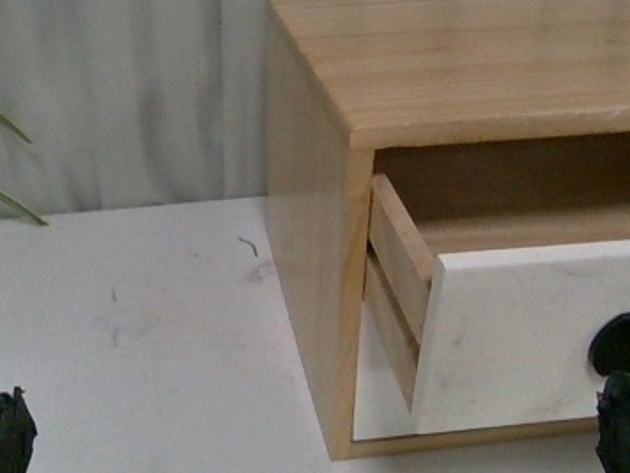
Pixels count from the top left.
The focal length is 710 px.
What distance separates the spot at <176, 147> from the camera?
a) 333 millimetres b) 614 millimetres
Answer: b
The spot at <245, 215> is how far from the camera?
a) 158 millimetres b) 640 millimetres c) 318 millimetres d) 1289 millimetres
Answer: b
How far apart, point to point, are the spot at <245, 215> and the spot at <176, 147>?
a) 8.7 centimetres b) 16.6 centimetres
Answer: a
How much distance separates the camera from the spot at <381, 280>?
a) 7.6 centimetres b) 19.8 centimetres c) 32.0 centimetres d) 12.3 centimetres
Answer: c
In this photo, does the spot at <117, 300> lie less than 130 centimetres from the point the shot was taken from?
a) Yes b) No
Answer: a
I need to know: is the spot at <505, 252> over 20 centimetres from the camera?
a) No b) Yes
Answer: b
